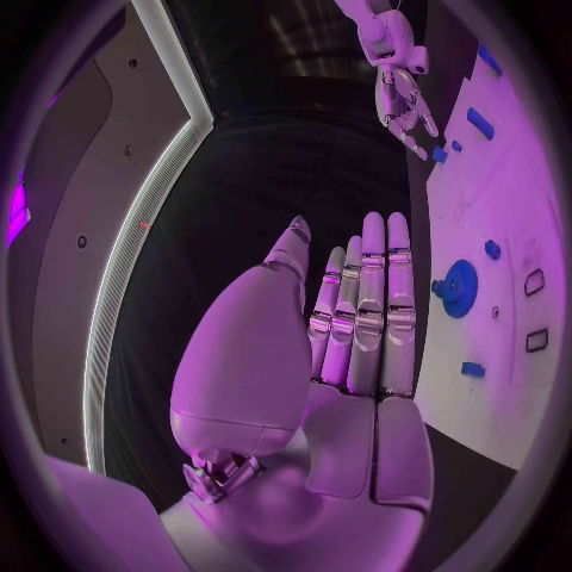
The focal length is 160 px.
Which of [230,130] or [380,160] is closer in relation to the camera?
[380,160]

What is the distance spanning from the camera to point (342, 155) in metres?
0.78

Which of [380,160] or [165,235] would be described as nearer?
[380,160]

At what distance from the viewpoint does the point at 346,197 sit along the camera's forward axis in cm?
70.6

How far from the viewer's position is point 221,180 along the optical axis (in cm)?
92.0

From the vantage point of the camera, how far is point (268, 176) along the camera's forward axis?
0.84 metres

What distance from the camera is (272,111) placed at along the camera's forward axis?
1.05 m

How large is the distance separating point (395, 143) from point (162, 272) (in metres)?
1.58

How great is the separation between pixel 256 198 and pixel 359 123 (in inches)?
32.59

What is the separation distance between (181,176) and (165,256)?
25.31 inches

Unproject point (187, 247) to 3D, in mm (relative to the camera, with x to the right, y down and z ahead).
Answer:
(-587, -182, 820)

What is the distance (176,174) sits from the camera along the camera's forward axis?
3.449 feet

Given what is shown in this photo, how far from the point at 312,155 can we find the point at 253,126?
64.1 centimetres

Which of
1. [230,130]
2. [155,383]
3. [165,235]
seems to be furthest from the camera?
[230,130]

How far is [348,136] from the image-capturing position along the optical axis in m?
0.81

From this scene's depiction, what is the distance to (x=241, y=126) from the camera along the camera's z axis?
1090 millimetres

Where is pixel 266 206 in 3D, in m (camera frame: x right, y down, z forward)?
(-0.115, -0.324, 0.779)

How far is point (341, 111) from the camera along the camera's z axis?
0.87 metres

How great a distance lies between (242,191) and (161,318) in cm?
74.1

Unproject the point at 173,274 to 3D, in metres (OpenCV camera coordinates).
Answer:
(-0.664, -0.054, 0.788)

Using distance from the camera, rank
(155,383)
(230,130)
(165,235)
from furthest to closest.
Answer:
(230,130)
(165,235)
(155,383)

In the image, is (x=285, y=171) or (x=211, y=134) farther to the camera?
(x=211, y=134)

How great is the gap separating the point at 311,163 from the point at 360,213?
1.217 ft
